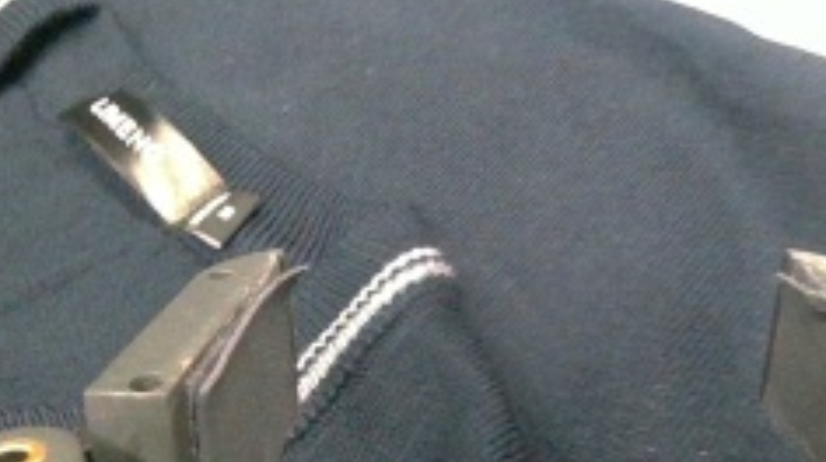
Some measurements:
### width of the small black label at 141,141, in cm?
1.7 cm

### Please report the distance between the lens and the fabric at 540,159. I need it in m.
Approximately 0.187 m.

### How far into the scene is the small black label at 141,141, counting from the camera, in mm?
It's 193 mm away.

